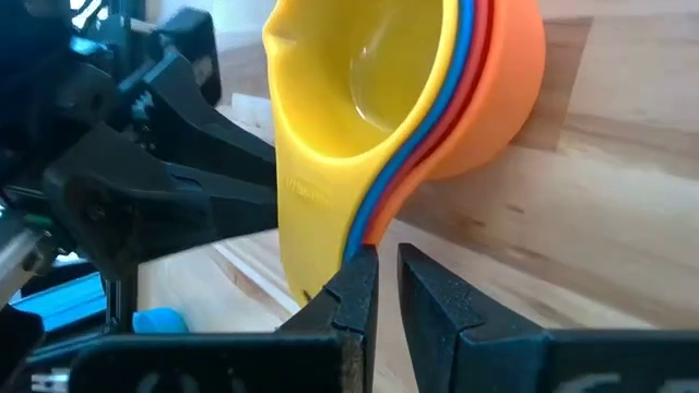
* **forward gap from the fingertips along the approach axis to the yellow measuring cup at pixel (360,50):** 2.1 in
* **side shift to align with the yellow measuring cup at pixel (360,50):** 0.3 in to the left
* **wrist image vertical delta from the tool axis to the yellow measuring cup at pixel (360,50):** 2.4 in up
